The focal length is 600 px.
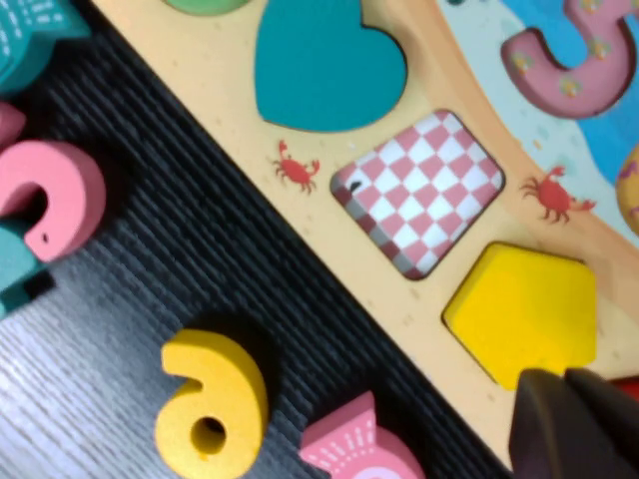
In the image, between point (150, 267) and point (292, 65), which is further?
point (150, 267)

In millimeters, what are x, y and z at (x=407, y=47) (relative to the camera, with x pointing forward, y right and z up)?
(139, 22, 46)

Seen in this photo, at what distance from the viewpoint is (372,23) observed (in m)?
0.14

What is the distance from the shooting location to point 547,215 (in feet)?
0.47

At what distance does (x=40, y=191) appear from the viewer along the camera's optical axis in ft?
0.52

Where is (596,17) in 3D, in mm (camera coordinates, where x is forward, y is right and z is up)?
(135, 63, 51)

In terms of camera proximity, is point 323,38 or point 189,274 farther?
point 189,274

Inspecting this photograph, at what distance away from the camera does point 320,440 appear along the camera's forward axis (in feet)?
0.51

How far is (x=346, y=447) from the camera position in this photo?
155 millimetres

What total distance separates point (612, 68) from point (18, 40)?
0.14m

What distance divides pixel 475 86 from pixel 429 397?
0.08 meters

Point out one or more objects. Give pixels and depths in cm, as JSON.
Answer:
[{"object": "yellow pentagon", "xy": [524, 309], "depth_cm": 14.4}, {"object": "teal heart", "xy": [324, 66], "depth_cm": 13.6}]

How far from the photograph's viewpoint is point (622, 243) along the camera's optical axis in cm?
14.6

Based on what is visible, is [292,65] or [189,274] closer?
[292,65]

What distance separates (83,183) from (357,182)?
0.217 feet

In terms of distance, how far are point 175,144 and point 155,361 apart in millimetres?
59

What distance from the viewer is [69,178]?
0.14m

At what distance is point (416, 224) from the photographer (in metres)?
0.15
